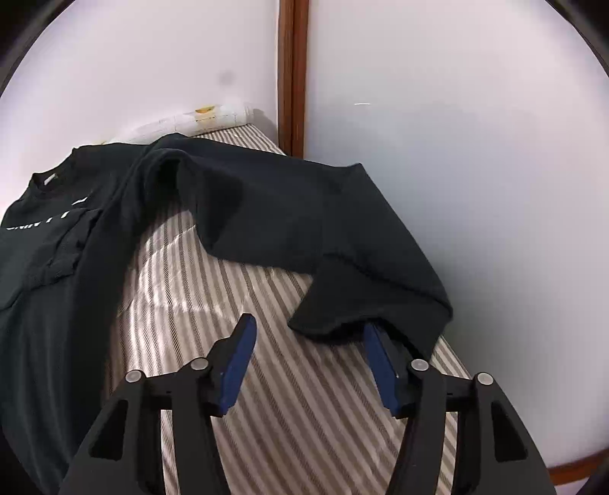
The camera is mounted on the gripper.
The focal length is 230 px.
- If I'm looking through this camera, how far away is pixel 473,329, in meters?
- 0.235 m
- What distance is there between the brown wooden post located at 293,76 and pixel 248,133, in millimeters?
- 151 mm
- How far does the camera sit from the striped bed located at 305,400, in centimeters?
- 10.8 cm
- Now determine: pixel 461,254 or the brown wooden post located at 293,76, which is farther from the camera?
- the brown wooden post located at 293,76
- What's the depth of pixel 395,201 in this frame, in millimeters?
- 315 mm
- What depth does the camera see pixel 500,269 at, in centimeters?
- 18.5 cm
